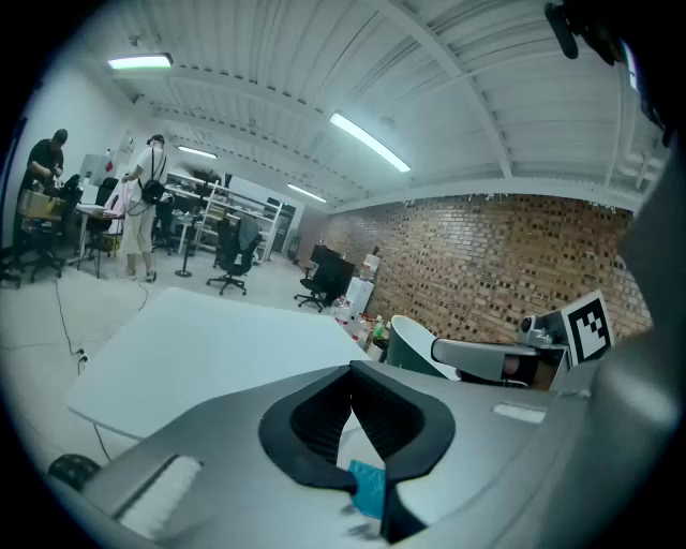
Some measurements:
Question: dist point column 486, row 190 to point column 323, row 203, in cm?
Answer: 444.5 centimetres

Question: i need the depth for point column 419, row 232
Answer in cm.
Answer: 216.0 centimetres

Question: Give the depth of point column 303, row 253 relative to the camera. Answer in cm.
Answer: 565.8 centimetres

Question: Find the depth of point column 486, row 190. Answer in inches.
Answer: 55.5 inches

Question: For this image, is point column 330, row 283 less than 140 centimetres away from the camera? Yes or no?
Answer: no

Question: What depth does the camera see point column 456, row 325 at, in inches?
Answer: 57.8 inches

